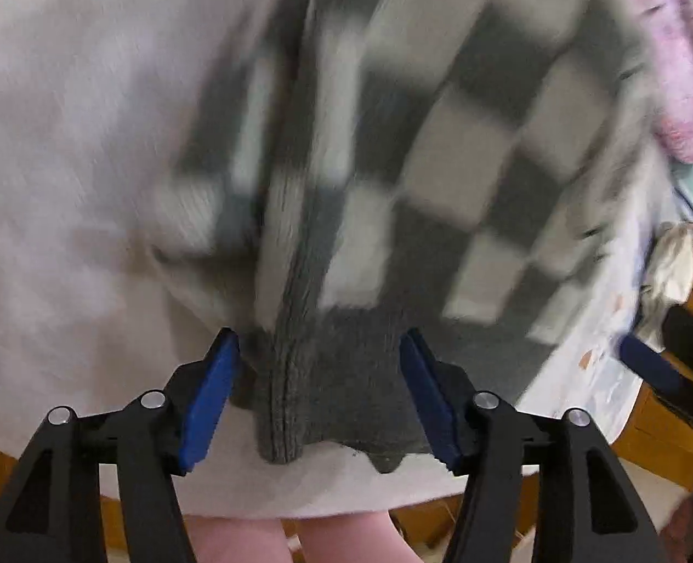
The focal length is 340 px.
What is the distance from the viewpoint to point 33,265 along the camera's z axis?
0.132 metres

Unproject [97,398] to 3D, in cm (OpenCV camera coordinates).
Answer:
(-16.1, 8.3, 16.8)

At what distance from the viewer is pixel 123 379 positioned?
0.173m

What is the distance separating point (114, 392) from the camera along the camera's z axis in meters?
0.172

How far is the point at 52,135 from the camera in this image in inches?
4.59

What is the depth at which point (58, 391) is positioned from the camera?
0.154 metres

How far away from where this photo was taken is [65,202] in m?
0.133

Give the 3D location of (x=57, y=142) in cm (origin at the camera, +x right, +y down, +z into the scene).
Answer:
(-15.7, -7.2, 11.9)

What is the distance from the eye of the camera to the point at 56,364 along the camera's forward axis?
15.1 cm

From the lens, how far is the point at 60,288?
0.471 feet

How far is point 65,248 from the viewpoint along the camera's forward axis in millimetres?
140
